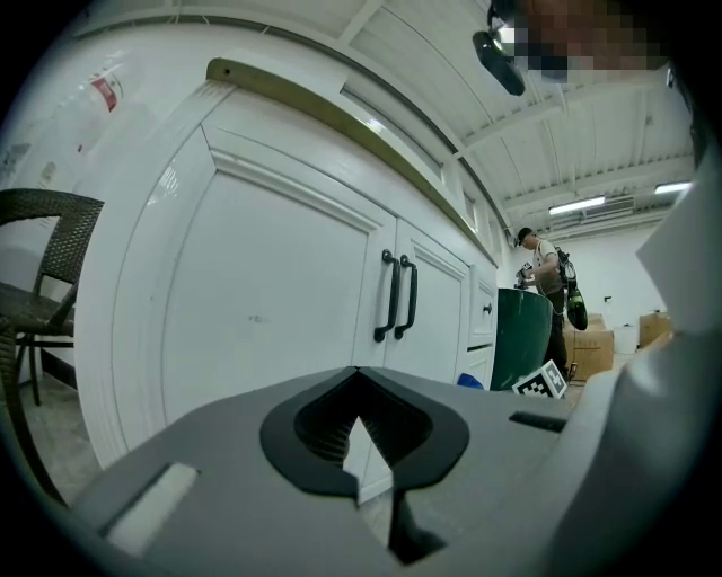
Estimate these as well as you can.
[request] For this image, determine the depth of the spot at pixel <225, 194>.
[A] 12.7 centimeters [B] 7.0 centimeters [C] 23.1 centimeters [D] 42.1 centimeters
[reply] A
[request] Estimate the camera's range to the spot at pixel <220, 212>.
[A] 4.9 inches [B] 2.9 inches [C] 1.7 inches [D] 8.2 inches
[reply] A
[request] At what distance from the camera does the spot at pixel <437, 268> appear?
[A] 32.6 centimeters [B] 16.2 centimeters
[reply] A
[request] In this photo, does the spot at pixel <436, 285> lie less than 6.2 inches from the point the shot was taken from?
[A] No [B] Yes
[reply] A
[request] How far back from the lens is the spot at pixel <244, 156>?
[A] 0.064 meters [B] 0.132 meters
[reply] B
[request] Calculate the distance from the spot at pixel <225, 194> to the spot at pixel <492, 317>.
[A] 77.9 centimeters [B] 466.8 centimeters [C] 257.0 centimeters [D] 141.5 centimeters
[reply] A
